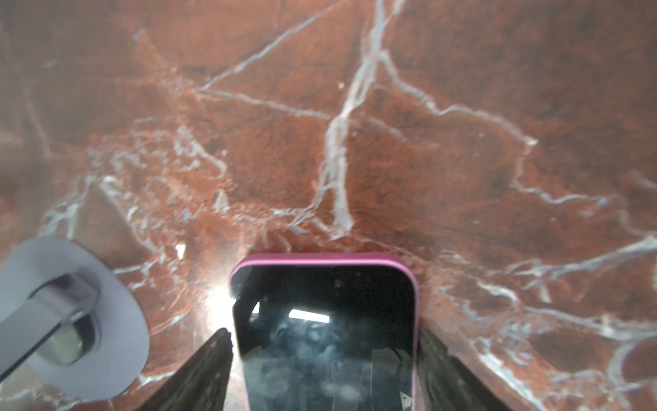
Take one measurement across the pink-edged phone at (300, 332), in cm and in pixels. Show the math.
True size ≈ 7.2 cm
Opposite edges: (235, 332), (417, 332)
Size in the image = 417 - 235 = 182 px
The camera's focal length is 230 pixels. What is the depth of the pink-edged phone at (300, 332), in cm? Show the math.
Depth = focal length × true size / size in the image = 230 × 7.2 / 182 = 9.1 cm
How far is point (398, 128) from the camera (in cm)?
8.1
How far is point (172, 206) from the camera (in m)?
0.10
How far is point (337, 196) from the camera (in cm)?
8.8
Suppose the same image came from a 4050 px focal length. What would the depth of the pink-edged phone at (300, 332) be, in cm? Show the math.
Depth = focal length × true size / size in the image = 4050 × 7.2 / 182 = 160.2 cm
